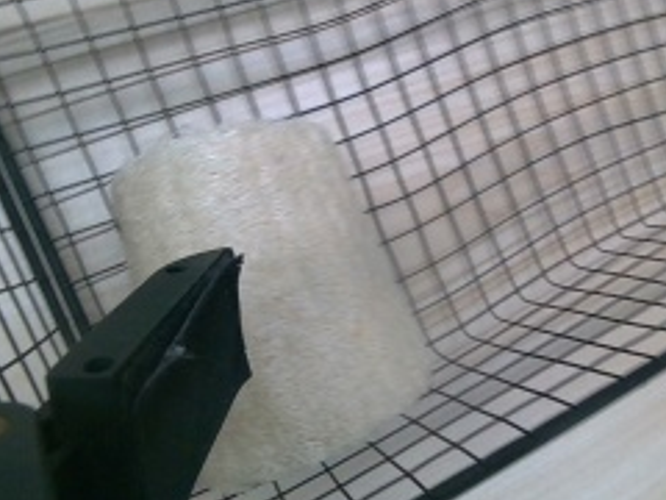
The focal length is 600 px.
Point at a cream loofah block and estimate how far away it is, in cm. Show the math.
Position in the image: (240, 187)
Opposite edges: (218, 131), (330, 454)
Size in the image = sqrt((330 - 218)^2 + (454 - 131)^2) = 342 px
True size ≈ 7.4 cm
Distance from the camera = focal length * true size / size in the image = 600 * 7.4 / 342 = 13.0 cm
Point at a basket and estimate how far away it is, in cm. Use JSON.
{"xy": [620, 87], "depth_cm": 24.7}
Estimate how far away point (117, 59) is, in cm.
17.8
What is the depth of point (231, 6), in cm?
19.0
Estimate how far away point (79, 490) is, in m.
0.064
